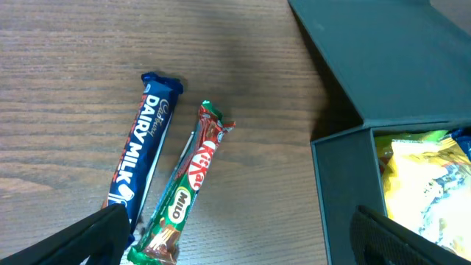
If someone pokes the right side of the Dairy Milk bar @ (x=143, y=159) from the camera's perspective, does it slide closer or farther with respect to the open lid @ (x=389, y=59)?
[A] closer [B] farther
[B] farther
Which edge of the image, left or right, is the Dairy Milk bar @ (x=143, y=159) closer to than the gripper is?
[A] right [B] left
[B] left
Does nudging the open lid @ (x=389, y=59) on its left side, as the camera sees it, move it farther or closer, relative to the KitKat Milo bar @ (x=187, y=195)?
[A] closer [B] farther
[B] farther
